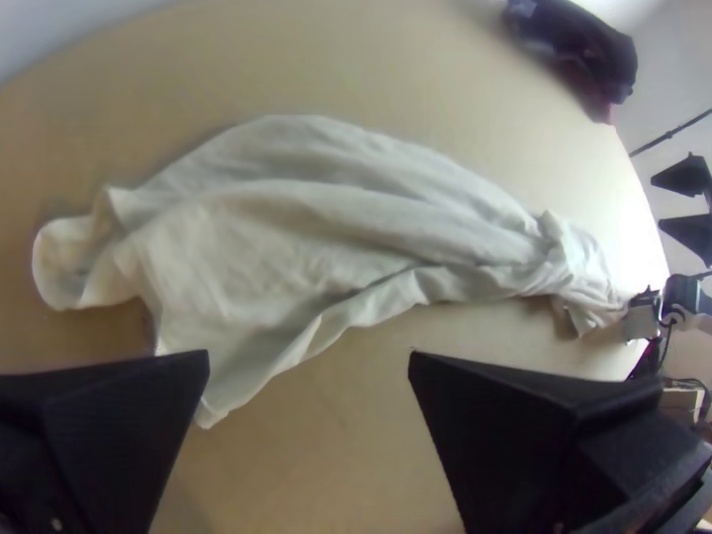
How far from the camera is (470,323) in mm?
330

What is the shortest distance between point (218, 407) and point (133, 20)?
1.544 feet

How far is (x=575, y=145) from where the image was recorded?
0.466 m

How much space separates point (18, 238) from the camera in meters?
0.207

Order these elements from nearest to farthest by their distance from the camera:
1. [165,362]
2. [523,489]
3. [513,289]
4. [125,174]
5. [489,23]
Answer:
[523,489] < [165,362] < [125,174] < [513,289] < [489,23]

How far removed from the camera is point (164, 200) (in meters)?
0.247

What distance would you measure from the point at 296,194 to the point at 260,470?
23.1 centimetres

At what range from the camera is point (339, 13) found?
1.218ft

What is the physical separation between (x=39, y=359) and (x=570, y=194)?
2.211ft

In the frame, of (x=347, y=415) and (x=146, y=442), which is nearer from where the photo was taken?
(x=146, y=442)

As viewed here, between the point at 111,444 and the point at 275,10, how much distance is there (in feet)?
1.563

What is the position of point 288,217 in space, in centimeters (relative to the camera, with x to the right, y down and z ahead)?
(-5.1, -3.8, 25.5)

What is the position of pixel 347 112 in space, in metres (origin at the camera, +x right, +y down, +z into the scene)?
(-0.005, -0.164, 0.336)

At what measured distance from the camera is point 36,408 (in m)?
0.031

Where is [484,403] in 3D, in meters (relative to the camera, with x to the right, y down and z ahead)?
(0.031, 0.031, 0.071)

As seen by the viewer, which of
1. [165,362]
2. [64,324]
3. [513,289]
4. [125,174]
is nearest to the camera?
[165,362]

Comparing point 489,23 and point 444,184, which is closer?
point 444,184

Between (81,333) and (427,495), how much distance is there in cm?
36.2

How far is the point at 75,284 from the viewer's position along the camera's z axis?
215 millimetres

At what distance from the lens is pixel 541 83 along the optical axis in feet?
1.566

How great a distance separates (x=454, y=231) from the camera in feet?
0.977

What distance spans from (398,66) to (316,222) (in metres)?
0.259

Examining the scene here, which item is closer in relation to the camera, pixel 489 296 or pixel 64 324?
pixel 64 324
